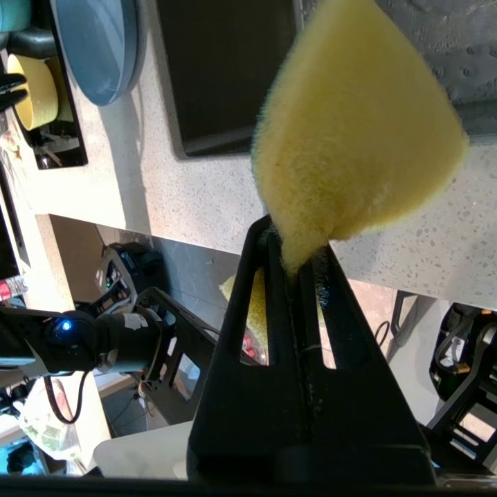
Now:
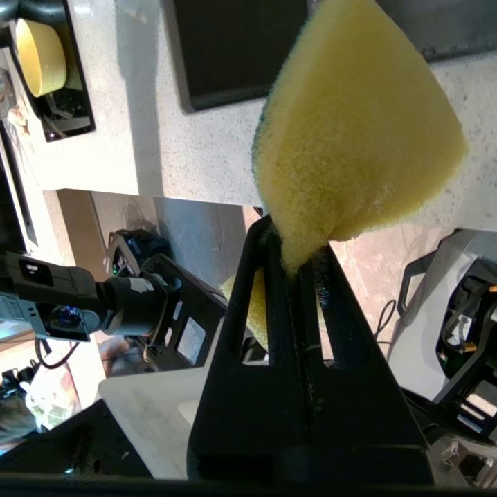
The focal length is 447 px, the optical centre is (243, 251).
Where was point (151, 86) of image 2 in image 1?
[143, 129]
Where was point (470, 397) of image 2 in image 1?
[463, 421]
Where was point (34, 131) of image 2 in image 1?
[26, 157]
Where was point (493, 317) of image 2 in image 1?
[486, 339]
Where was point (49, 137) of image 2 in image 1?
[41, 164]
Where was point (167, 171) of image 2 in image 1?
[160, 212]
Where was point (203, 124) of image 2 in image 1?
[196, 172]
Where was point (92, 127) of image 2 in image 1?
[84, 159]
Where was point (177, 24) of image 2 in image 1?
[168, 71]
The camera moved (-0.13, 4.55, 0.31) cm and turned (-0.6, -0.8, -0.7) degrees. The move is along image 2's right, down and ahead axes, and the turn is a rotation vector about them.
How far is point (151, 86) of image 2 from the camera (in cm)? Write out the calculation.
Match in image 1: (143, 129)
Lens distortion: small
With the camera's turn undone = (143, 129) rotated by (0.6, 0.8, 0.7) degrees = (151, 123)
Shift in y = 123 - 86 = 37 px
Pixels from centre = 123 - 251 = -128 px
Depth = (focal length × move down - pixels from centre × move ahead) / shift = (447 × 4.55 - (-128) × 0.31) / 37 = (2033.85 - (-39.68)) / 37 = 2073.53 / 37 = 56.0 cm
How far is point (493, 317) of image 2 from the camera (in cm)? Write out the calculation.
Match in image 1: (486, 339)
Lens distortion: small
With the camera's turn undone = (486, 339) rotated by (0.6, 0.8, 0.7) degrees = (493, 338)
Shift in y = 338 - 317 = 21 px
Pixels from centre = 338 - 251 = 87 px
Depth = (focal length × move down - pixels from centre × move ahead) / shift = (447 × 4.55 - 87 × 0.31) / 21 = (2033.85 - 26.97) / 21 = 2006.88 / 21 = 95.6 cm
